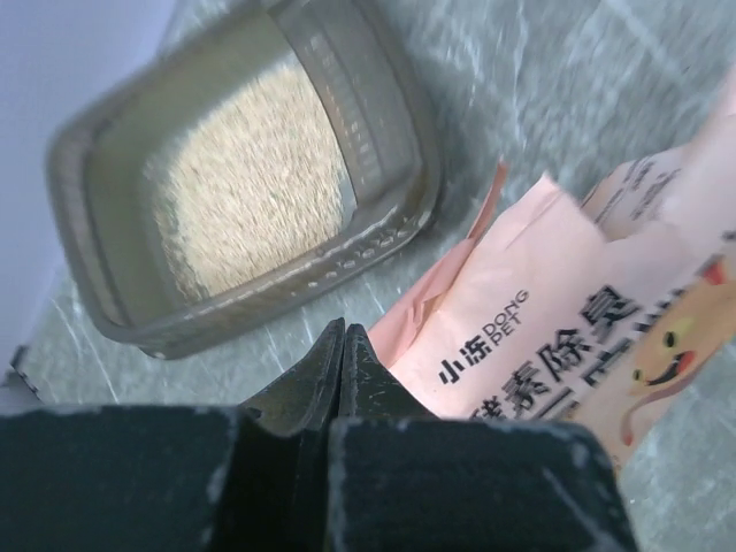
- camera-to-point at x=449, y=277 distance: 26.2 centimeters
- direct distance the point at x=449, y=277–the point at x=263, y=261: 23.7 centimeters
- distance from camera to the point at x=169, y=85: 43.5 centimeters
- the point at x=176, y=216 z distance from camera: 50.1 centimeters
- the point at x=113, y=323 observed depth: 39.0 centimeters
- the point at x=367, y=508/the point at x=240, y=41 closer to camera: the point at x=367, y=508
